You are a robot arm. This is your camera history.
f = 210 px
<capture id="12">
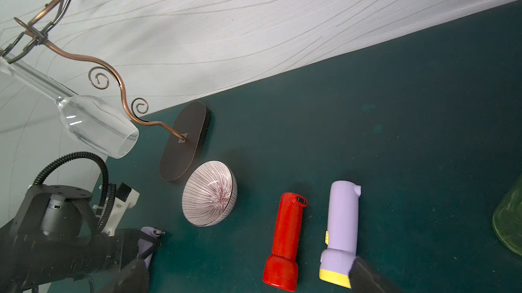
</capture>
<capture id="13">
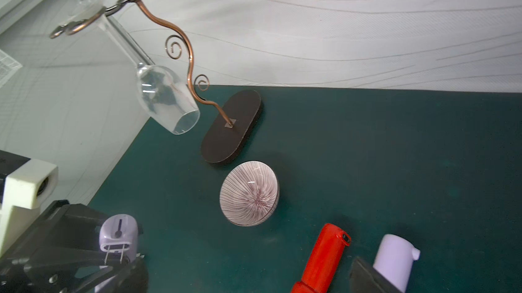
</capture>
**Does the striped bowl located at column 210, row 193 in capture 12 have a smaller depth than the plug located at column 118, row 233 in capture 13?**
No

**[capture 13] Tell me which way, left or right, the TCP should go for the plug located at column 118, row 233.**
left

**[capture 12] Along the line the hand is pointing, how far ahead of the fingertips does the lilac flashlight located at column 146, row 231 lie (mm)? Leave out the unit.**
242

